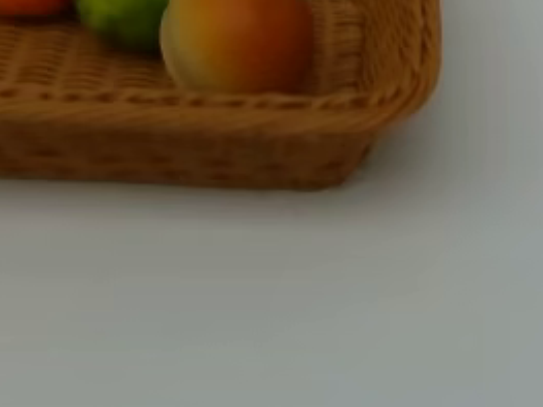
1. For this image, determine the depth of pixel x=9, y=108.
50.0 cm
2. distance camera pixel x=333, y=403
47.1 cm
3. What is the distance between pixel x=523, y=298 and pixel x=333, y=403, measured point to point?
9.6 cm
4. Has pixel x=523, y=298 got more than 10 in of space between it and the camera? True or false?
true
